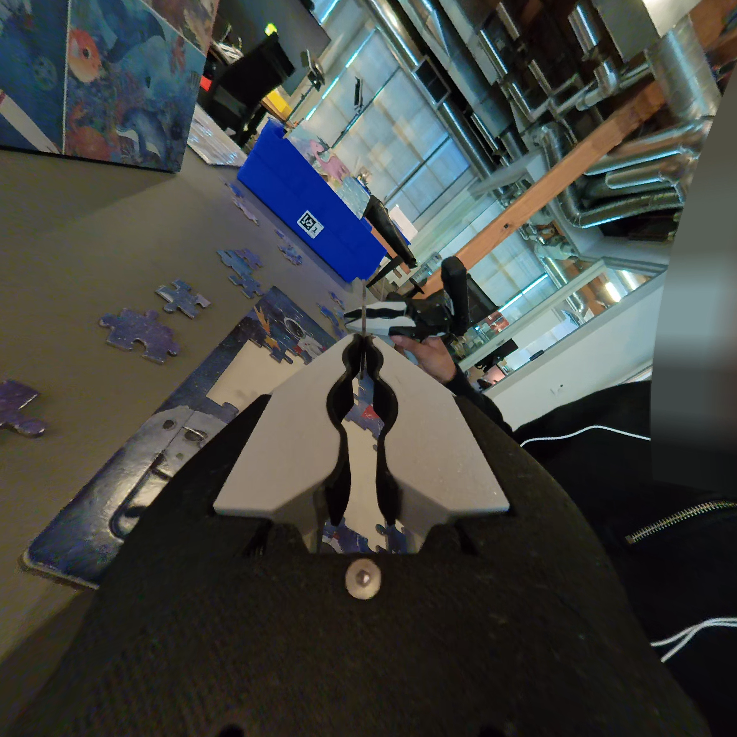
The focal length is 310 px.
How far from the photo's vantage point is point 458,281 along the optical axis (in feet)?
1.389

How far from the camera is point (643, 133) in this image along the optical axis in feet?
8.499

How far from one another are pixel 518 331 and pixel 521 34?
3.138 meters

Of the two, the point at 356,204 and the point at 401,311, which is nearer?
the point at 401,311

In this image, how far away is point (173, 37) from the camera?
10.08 inches

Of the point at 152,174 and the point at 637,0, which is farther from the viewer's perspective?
the point at 637,0

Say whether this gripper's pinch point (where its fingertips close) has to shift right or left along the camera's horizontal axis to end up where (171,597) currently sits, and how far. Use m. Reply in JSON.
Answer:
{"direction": "left", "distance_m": 0.033}

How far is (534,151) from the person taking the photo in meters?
3.694

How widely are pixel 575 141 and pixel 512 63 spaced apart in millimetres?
1257

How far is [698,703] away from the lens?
19.1cm

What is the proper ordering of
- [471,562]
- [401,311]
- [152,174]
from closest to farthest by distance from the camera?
[471,562]
[152,174]
[401,311]

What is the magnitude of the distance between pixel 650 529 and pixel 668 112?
3614 millimetres

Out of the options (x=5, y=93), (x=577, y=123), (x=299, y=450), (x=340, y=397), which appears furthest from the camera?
(x=577, y=123)

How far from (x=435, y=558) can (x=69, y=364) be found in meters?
0.168

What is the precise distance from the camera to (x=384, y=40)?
4.983m

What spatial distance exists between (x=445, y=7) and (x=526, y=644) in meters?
5.449

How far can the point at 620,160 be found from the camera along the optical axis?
241.3 cm

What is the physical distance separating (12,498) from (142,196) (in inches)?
10.32

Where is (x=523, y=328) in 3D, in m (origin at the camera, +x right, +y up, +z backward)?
(2.057, 0.538, -4.107)

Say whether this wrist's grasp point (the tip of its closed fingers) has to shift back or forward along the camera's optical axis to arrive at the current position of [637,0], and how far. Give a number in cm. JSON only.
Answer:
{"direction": "forward", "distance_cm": 156.8}

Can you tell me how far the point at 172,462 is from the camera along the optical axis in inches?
5.59

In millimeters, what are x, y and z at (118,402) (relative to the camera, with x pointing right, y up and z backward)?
(-114, -15, -141)

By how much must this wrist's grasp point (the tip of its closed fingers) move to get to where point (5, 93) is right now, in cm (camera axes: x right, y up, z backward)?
(-19.9, 13.6, -1.6)

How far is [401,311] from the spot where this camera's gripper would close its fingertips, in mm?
342

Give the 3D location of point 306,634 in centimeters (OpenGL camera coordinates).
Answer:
(-0.9, -3.8, -4.4)

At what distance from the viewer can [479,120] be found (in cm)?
434.4

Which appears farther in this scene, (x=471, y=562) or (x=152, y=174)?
(x=152, y=174)
